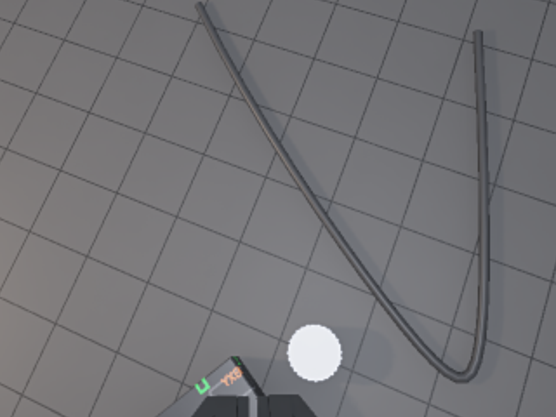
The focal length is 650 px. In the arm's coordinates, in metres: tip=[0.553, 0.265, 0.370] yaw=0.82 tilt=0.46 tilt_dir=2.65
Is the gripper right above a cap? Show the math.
Cap: pixel (315, 353)
Where the gripper would land: (318, 371)
Error right in the image ≈ -0.001 m
Error up in the image ≈ 0.010 m
Image right, in the arm's axes = (cos(yaw), sin(yaw)) = (cos(0.82), sin(0.82)) = (0.682, 0.731)
Image up, in the arm's axes = (-sin(yaw), cos(yaw)) = (-0.731, 0.682)
Move = error right * image right + error up * image up = -0.001 * (0.682, 0.731) + 0.010 * (-0.731, 0.682) = (-0.008, 0.006) m
Goal = tip + move = (0.553, 0.265) + (-0.008, 0.006) = (0.545, 0.271) m
Distance to move = sqrt((-0.008)^2 + 0.006^2) = 0.010 m
Lined up (within 0.02 m)? 0.010 < 0.02, so yes
